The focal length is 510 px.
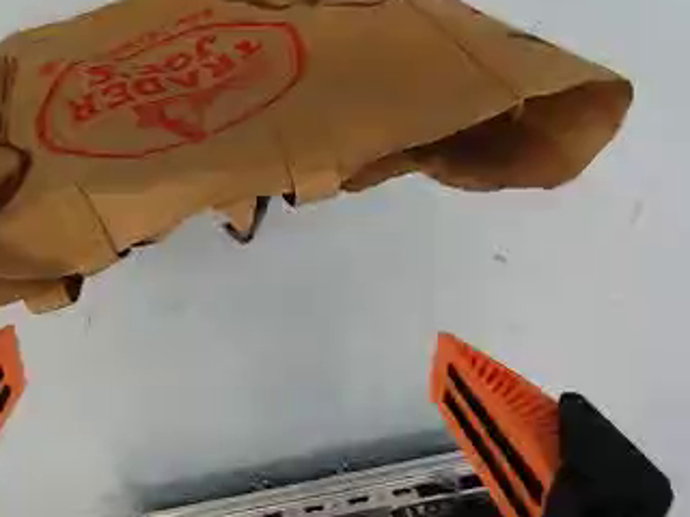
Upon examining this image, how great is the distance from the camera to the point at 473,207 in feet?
1.910

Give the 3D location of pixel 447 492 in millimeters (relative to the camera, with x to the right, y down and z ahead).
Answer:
(106, 256, 613)

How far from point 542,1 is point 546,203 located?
0.660ft

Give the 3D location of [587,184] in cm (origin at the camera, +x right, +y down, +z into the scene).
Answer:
(24.6, -7.9, 59.8)

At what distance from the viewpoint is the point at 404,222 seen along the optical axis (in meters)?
0.573

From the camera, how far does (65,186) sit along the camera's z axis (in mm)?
237

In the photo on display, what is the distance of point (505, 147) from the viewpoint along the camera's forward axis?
251mm

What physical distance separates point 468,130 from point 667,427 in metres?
0.668

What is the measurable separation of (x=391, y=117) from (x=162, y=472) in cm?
59.0

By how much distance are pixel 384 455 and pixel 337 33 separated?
0.556 meters

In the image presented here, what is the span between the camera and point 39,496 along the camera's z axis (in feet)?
2.018

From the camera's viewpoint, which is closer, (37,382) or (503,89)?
(503,89)

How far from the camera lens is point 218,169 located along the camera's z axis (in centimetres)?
22.3

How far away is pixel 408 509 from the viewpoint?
606 millimetres

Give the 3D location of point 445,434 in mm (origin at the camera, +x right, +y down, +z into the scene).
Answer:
(119, 219, 696)

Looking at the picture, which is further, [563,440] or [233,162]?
[233,162]

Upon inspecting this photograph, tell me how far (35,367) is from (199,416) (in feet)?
0.669

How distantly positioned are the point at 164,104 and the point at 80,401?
1.451ft

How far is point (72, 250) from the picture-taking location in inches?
8.75

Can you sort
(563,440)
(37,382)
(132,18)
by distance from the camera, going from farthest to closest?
(37,382) > (132,18) > (563,440)

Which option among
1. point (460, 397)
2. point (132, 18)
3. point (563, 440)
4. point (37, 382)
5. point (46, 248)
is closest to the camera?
point (563, 440)

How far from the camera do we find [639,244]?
0.639 meters

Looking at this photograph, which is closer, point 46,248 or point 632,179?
point 46,248
